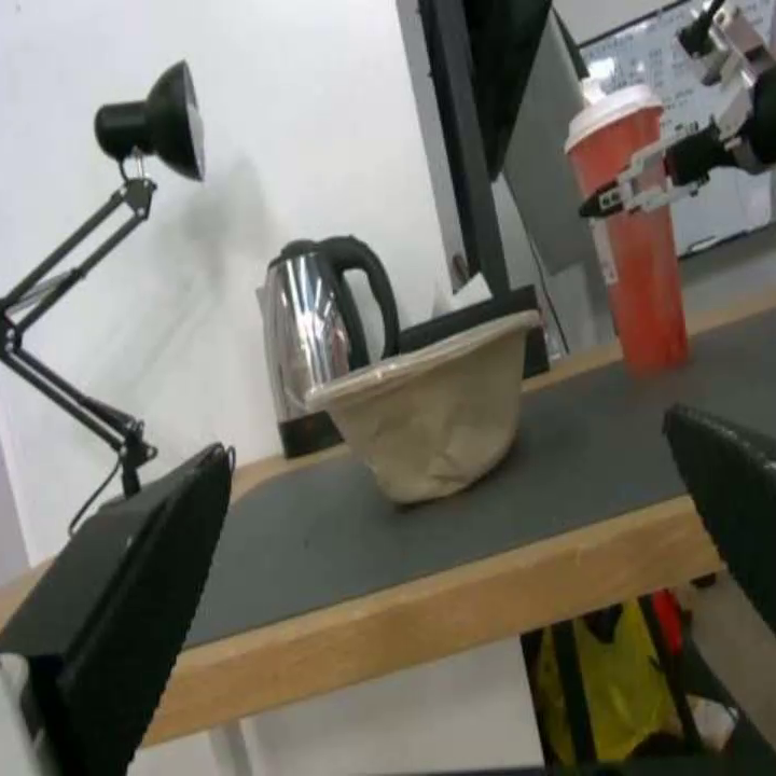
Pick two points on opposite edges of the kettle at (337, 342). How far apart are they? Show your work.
Actual size ≈ 20.3 cm
Edges: (265, 353), (398, 334)
Apparent size = √((398 − 265)² + (353 − 334)²) = 134 px
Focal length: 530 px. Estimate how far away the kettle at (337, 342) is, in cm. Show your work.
Depth = focal length × actual size ÷ apparent size = 530 × 20.3 ÷ 134 = 80.3 cm
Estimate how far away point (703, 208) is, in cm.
253.9
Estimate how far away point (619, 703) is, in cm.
118.1
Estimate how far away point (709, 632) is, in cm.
164.7
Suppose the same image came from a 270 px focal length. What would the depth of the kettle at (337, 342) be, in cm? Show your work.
Depth = focal length × actual size ÷ apparent size = 270 × 20.3 ÷ 134 = 40.9 cm
